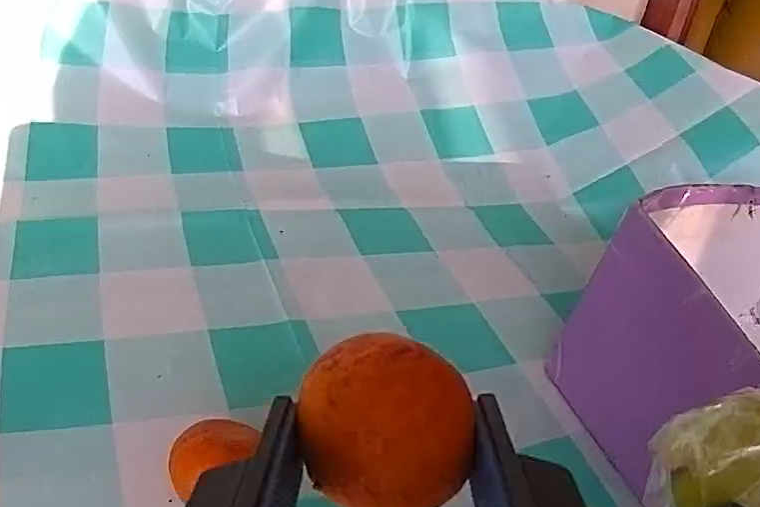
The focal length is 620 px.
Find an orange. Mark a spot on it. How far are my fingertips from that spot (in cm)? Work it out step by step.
Where the fingertips would meet: at (386, 423), depth: about 13.1 cm
Orange: at (381, 411), depth: about 10.6 cm
Ahead = object depth - fingertip depth = 10.6 - 13.1 = -2.5 cm
Right of the fingertips: about -0.1 cm
Down from the fingertips: about -0.9 cm
Straight-line distance = sqrt(ahead^2 + right^2 + down^2) = sqrt((-2.5)^2 + (-0.1)^2 + (-0.9)^2) = 2.7 cm
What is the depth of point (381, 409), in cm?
10.6
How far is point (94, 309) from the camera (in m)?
0.314
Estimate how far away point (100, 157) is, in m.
0.429
